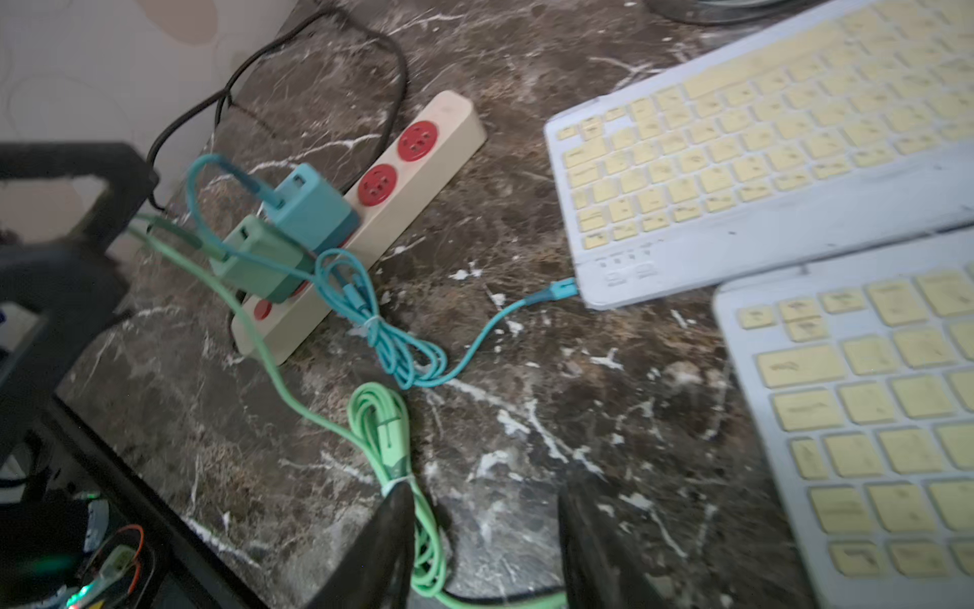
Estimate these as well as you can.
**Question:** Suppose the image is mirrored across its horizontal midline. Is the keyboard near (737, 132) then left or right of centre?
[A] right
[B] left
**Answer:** [A] right

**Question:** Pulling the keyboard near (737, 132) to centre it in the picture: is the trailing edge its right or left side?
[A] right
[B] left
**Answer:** [A] right

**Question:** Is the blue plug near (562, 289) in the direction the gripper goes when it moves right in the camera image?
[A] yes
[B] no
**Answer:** [A] yes

